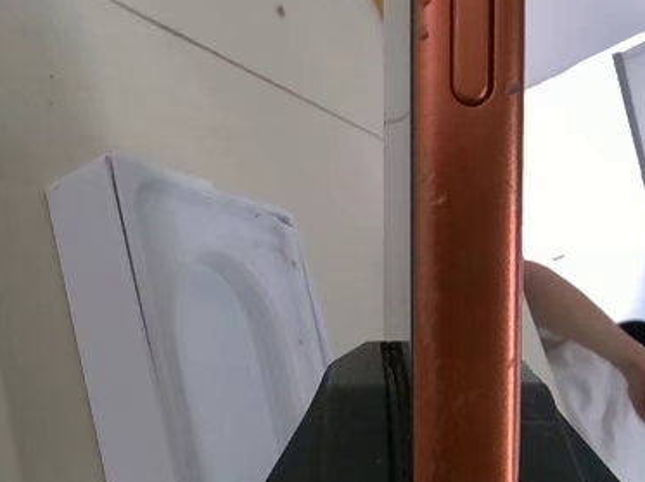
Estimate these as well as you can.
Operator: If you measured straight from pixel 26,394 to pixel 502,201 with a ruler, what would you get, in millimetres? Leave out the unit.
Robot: 123
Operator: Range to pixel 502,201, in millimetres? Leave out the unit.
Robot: 60
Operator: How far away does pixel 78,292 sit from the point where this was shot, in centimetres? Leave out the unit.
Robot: 17.0
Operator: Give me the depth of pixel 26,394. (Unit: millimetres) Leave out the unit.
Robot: 147
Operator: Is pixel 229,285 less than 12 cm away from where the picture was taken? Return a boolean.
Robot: false
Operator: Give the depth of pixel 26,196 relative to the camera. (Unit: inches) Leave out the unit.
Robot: 6.7
